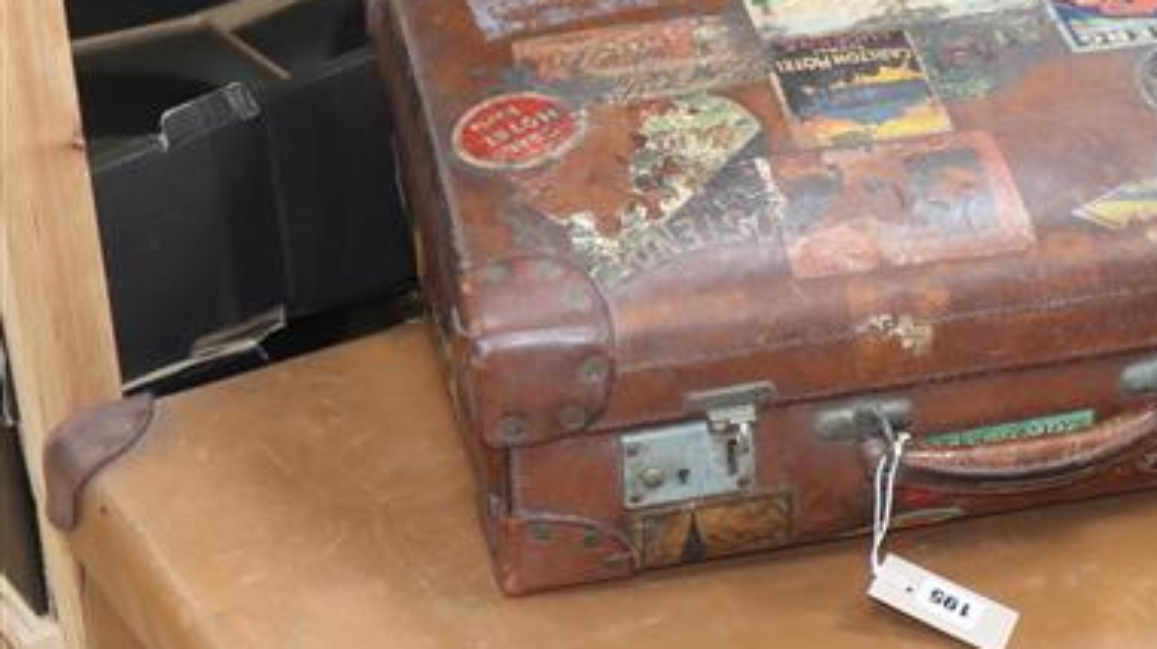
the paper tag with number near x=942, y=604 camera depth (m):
1.95
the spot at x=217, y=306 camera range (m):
2.20
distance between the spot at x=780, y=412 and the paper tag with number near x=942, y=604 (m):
0.12
